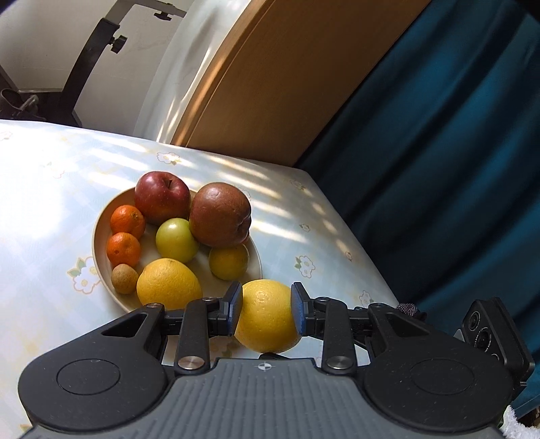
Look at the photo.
- the bowl-the large yellow citrus closer to camera: The large yellow citrus
- the big brown-red fruit at (221, 214) width across: 0.061 meters
- the red apple depth estimate: 0.246 meters
- the dark blue curtain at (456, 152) camera depth: 0.441 meters
